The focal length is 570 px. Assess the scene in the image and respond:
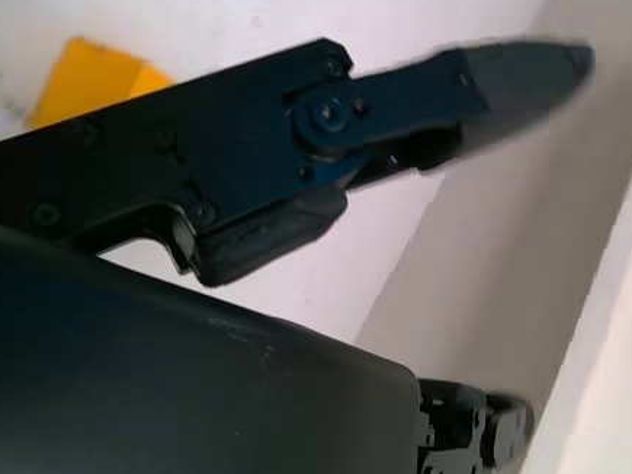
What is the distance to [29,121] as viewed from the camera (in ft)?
0.869

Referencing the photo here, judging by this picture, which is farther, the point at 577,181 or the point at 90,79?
the point at 577,181

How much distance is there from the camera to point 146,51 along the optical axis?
11.78 inches

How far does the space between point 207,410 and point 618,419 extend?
2.611 feet

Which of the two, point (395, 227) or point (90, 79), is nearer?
point (90, 79)

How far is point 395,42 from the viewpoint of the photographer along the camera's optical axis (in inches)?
20.98

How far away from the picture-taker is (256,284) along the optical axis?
18.96 inches

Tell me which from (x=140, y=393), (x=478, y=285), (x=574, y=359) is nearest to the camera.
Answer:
(x=140, y=393)

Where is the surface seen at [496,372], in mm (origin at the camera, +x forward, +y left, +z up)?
(765, -247, -186)

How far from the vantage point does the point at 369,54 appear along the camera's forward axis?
0.498 m

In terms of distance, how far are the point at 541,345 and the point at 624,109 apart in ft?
1.422

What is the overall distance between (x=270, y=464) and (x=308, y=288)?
50.8 centimetres

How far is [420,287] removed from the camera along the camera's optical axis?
0.823 m

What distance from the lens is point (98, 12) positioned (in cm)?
27.1

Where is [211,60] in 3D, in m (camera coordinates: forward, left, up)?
(0.339, 0.060, 0.103)

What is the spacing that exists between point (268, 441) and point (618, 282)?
692mm

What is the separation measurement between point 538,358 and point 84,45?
2.256 ft

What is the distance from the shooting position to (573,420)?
60.8 centimetres

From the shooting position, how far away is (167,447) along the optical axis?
6.1 cm

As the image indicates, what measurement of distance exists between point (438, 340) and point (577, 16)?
0.629 meters

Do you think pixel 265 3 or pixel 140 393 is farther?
pixel 265 3

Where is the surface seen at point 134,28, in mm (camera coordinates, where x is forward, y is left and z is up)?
(289, 89, 103)

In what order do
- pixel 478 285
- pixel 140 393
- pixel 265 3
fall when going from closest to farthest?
pixel 140 393 → pixel 265 3 → pixel 478 285
